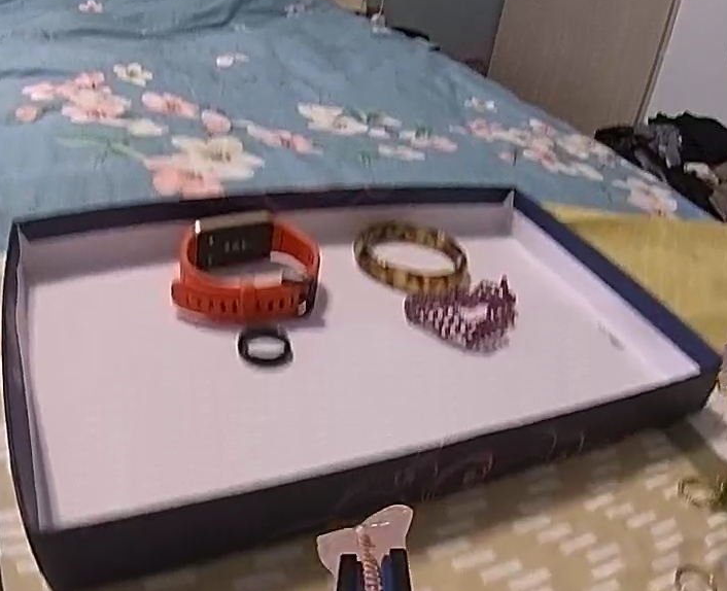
> distance from camera to point <334, 380>?
10.1 inches.
> Point <186, 273> is how far from the camera?
10.8 inches.
> Tell me how far into the scene point <473, 261> sits, measured from the camera.
14.5 inches.
